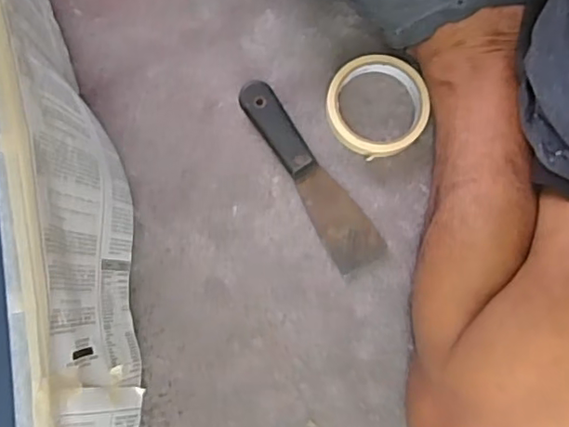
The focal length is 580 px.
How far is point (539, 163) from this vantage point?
446 mm

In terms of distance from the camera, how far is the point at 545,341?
0.373 meters

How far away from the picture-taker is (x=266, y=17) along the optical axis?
572 millimetres

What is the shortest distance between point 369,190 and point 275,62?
15.5 cm

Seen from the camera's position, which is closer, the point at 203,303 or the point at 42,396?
the point at 42,396

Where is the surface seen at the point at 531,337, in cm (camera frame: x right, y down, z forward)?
(16.0, 8.0, 37.6)

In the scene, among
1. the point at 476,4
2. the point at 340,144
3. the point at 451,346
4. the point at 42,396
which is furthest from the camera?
the point at 340,144

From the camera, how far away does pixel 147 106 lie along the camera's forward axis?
1.829 ft

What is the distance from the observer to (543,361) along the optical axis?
1.212 feet

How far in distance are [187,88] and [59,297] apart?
0.267 metres

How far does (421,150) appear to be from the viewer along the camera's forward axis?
55.1cm

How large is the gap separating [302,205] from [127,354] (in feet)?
0.661

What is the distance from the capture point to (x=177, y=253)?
0.532 metres

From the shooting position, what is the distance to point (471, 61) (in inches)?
19.97

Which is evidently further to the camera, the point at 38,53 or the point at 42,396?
the point at 38,53

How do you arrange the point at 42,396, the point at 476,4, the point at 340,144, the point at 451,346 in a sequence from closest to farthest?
the point at 42,396, the point at 451,346, the point at 476,4, the point at 340,144

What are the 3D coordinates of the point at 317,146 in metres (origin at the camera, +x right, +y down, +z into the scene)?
(0.031, -0.064, 0.551)

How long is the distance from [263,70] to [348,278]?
218 millimetres

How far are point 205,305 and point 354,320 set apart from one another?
13.5 centimetres

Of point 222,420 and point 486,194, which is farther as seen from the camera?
point 222,420

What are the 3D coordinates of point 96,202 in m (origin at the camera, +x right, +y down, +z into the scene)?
(-0.141, -0.008, 0.436)

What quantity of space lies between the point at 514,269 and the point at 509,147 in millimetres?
110

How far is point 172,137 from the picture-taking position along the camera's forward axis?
553mm
